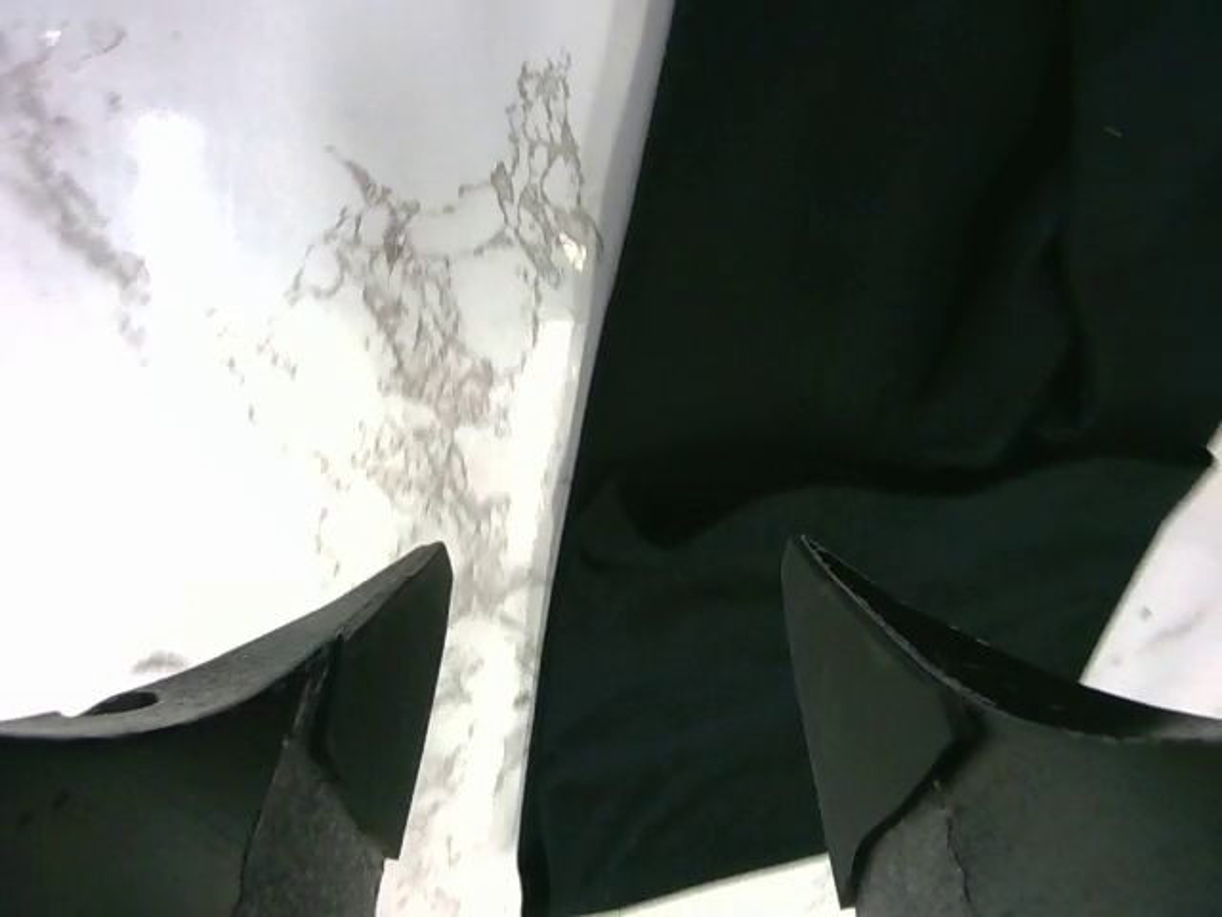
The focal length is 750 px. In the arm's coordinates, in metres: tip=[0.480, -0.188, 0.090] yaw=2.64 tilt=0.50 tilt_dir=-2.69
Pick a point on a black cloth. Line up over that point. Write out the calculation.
Black cloth: at (913, 325)
Going straight down, the gripper lands at: (539, 417)
Gap right in the picture ≈ 0.110 m
Gap up in the picture ≈ 0.019 m
Picture right, in the arm's axes = (cos(yaw), sin(yaw)) = (cos(2.64), sin(2.64)) = (-0.877, 0.481)
Picture up, in the arm's axes = (-sin(yaw), cos(yaw)) = (-0.481, -0.877)
Move = gap right × picture right + gap up × picture up = 0.110 × (-0.877, 0.481) + 0.019 × (-0.481, -0.877) = (-0.106, 0.036) m
New position = tip + move = (0.480, -0.188) + (-0.106, 0.036) = (0.374, -0.152) m
Length of the move = √((-0.106)² + 0.036²) = 0.112 m
Lined up already (within 0.02 m)? 0.112 ≥ 0.02, so no
